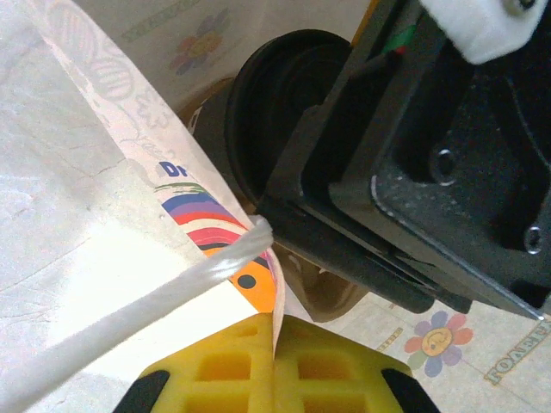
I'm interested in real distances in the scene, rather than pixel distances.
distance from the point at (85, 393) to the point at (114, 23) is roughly 32.2 cm
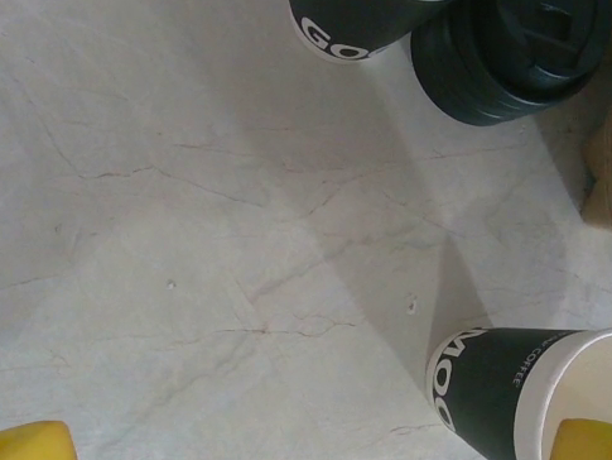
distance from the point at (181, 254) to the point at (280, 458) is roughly 12.2 cm
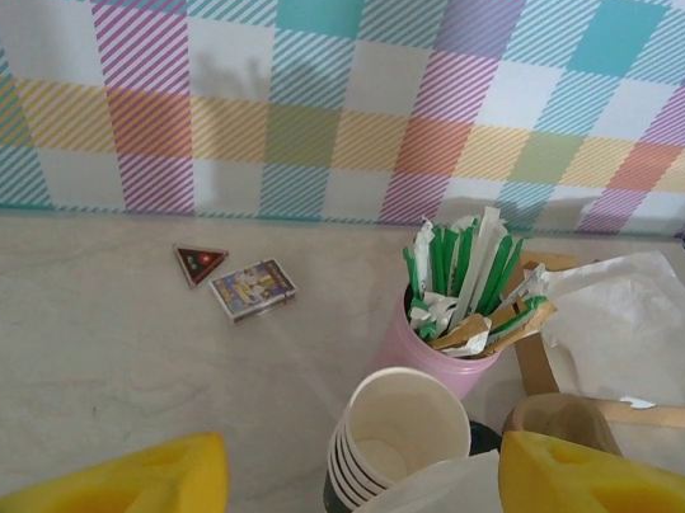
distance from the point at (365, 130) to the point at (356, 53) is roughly 10.0 cm
